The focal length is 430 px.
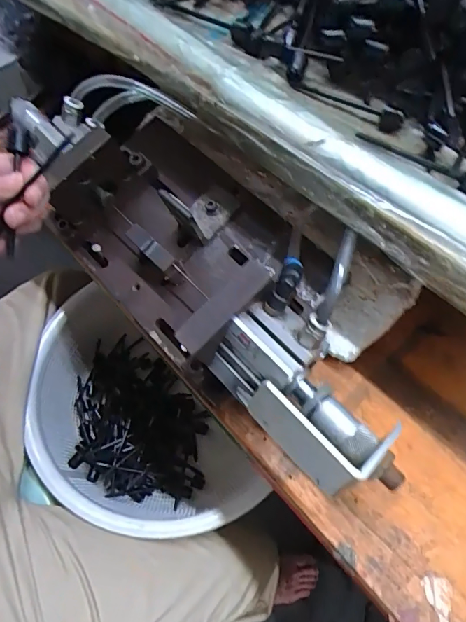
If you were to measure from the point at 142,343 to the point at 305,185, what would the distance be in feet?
1.474

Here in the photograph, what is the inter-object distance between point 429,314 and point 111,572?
1.295ft

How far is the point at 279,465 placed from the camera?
0.323m

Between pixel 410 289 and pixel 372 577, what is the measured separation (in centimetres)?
21.0

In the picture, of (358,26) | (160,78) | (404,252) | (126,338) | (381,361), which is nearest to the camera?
(404,252)

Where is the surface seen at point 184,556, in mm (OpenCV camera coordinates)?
(-52, 262, 458)

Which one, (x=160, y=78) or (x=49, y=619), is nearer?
(x=160, y=78)

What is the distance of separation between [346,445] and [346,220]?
5.56 inches

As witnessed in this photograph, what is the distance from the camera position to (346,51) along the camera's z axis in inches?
12.04

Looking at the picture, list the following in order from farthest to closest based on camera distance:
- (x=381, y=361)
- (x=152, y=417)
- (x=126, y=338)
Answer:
(x=126, y=338), (x=152, y=417), (x=381, y=361)

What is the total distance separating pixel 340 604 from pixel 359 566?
712 millimetres

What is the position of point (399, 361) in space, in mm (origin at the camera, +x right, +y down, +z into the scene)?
(142, 43, 366)

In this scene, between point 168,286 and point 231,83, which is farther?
point 168,286

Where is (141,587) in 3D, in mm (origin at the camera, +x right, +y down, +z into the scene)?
(-91, 274, 426)

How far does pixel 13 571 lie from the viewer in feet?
1.317

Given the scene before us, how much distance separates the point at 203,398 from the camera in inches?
13.42

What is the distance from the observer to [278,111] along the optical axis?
288 mm

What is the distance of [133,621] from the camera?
1.330ft

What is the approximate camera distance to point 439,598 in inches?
11.15

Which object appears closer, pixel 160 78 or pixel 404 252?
pixel 404 252

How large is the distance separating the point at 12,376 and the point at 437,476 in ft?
1.549

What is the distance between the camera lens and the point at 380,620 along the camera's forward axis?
0.831 meters

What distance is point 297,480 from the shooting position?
317 millimetres
